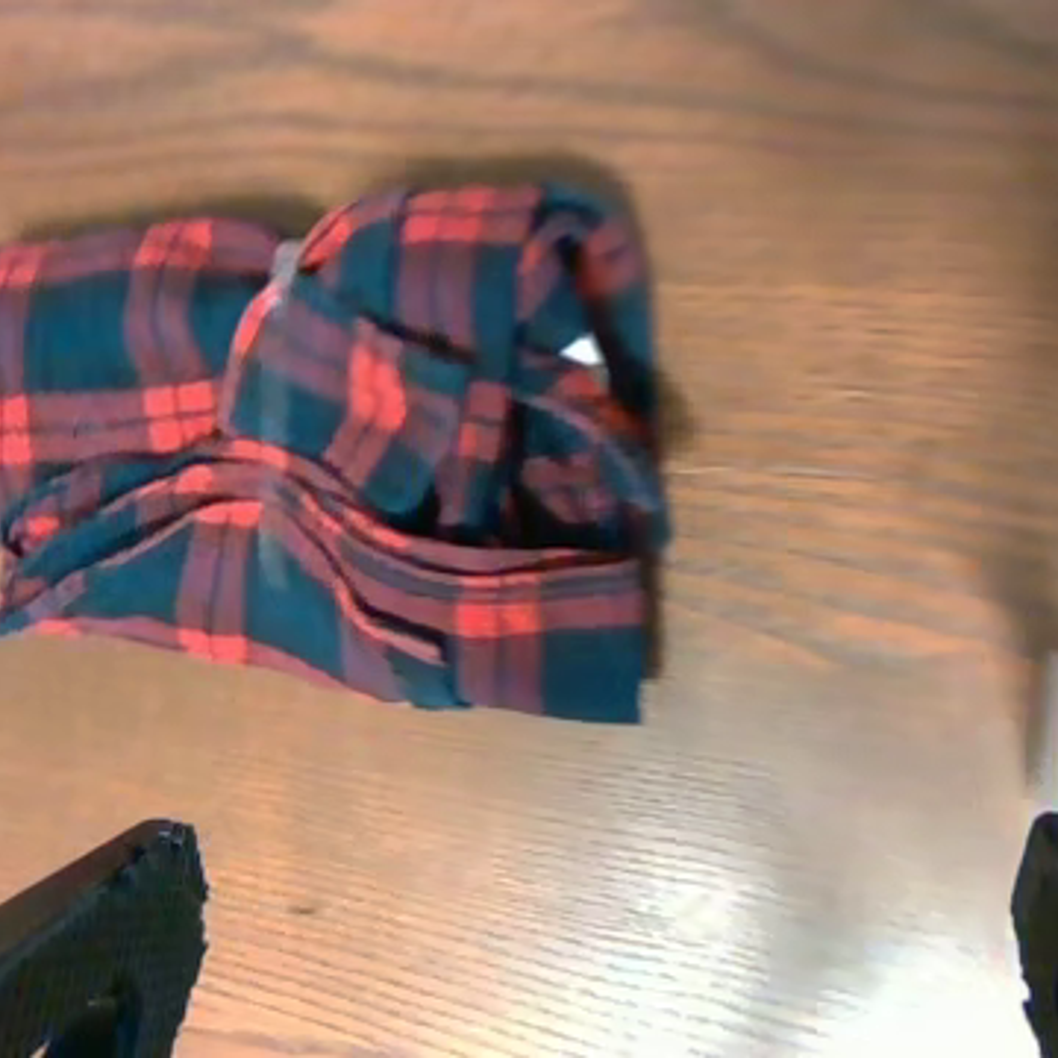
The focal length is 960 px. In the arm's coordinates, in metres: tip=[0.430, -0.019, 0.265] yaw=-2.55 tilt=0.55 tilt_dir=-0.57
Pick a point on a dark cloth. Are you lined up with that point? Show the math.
Dark cloth: pixel (304, 474)
Going straight down, the gripper lands at: (759, 652)
Error right in the picture ~ -0.164 m
Error up in the picture ~ 0.066 m
Picture right, in the arm's axes = (cos(yaw), sin(yaw)) = (cos(-2.55), sin(-2.55)) = (-0.830, -0.558)
Picture up, in the arm's axes = (-sin(yaw), cos(yaw)) = (0.558, -0.830)
Move = error right * picture right + error up * picture up = -0.164 * (-0.830, -0.558) + 0.066 * (0.558, -0.830) = (0.173, 0.037) m
Target = tip + move = (0.430, -0.019) + (0.173, 0.037) = (0.603, 0.018) m
Distance to move = sqrt(0.173**2 + 0.037**2) = 0.177 m
Lined up (within 0.02 m)? 0.177 >= 0.02, so no
